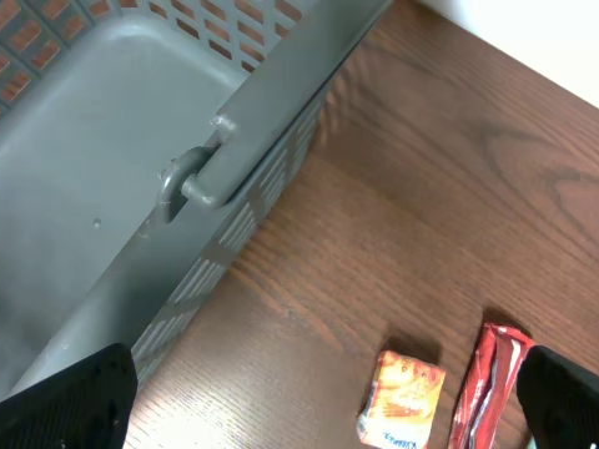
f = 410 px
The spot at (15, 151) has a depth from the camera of 13.3 in.
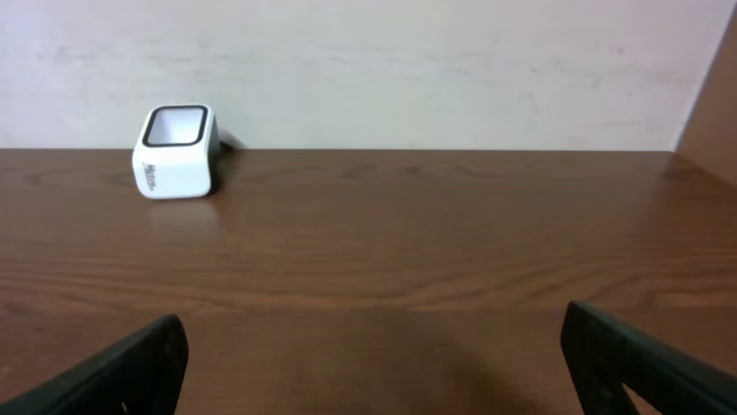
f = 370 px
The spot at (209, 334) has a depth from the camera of 11.6 in.
